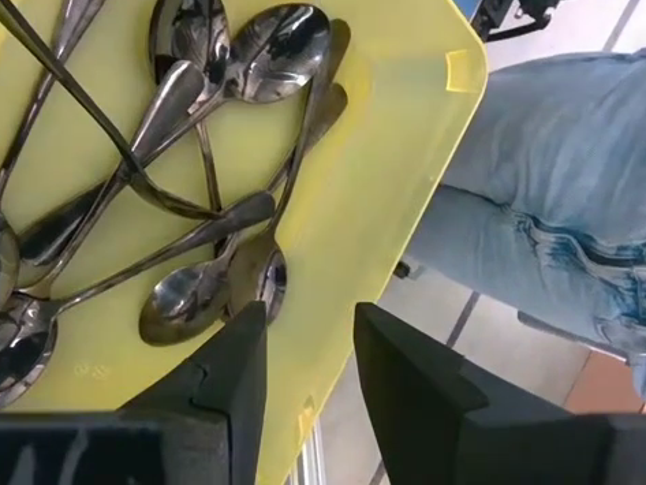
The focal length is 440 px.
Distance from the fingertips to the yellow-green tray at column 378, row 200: 15 cm.
